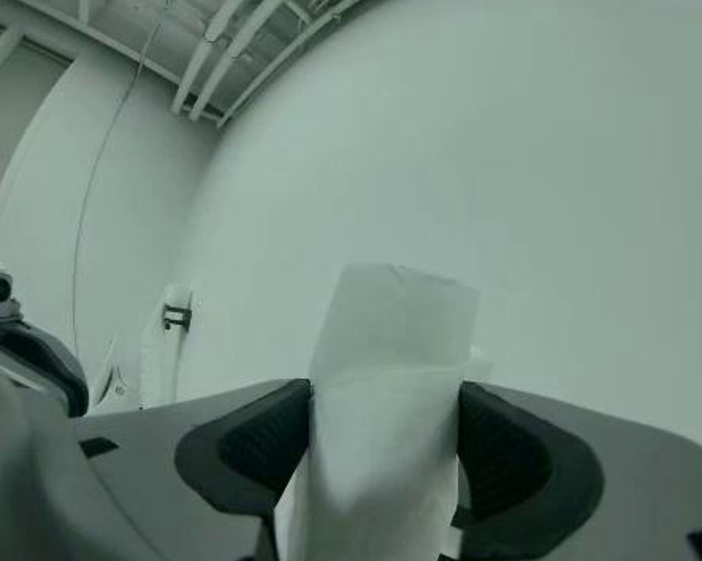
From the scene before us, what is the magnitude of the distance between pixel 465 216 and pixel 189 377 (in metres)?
1.050

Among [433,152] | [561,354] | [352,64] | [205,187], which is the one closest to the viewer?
[561,354]

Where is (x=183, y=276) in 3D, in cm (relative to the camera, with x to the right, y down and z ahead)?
(-98.4, -1.6, 128.1)

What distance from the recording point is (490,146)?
0.253 m

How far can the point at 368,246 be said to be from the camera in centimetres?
35.4

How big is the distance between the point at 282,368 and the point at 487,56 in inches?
26.51

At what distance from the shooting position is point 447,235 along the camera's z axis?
27.1 centimetres

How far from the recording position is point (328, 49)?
805mm

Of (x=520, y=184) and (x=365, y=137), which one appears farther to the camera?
(x=365, y=137)

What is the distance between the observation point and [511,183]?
0.748 feet

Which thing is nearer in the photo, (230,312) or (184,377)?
(230,312)

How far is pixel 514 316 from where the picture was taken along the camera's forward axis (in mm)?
202

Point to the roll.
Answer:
(385, 408)

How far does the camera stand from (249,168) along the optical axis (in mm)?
890

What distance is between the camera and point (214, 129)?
6.313 ft

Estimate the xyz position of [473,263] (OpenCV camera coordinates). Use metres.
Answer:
(0.134, -0.018, 0.242)

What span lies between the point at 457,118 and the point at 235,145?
1450 millimetres

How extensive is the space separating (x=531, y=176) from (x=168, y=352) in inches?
61.87
